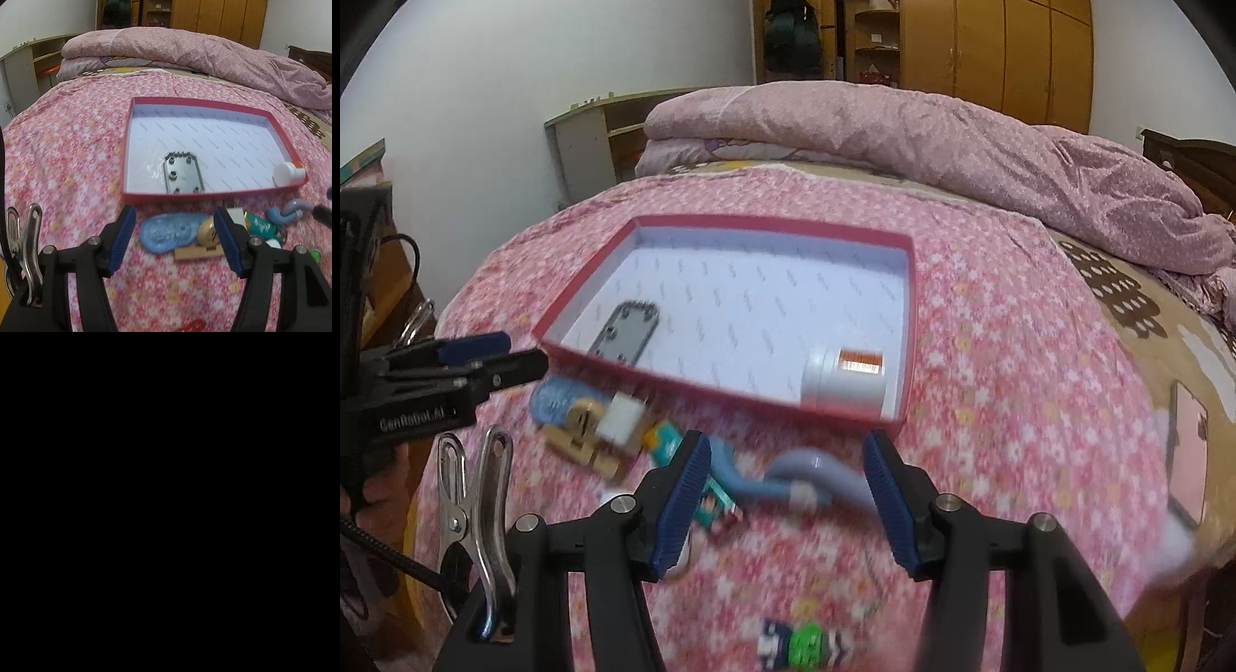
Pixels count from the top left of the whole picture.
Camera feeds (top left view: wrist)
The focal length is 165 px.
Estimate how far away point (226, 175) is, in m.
0.222
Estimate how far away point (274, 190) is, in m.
0.192
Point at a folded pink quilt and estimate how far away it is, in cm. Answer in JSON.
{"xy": [194, 52], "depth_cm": 60.2}
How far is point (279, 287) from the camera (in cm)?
13.3
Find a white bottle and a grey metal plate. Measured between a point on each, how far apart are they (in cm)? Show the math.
White bottle: pixel (287, 173), depth ~ 19.8 cm
Grey metal plate: pixel (184, 174), depth ~ 20.9 cm
Offset across the image ~ 15.3 cm
Depth offset = 20.9 - 19.8 = 1.1 cm
Distance = sqrt(offset across the image**2 + depth offset**2) = sqrt(15.3**2 + 1.1**2) = 15.3 cm
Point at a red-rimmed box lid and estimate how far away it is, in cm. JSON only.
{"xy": [208, 105], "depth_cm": 28.5}
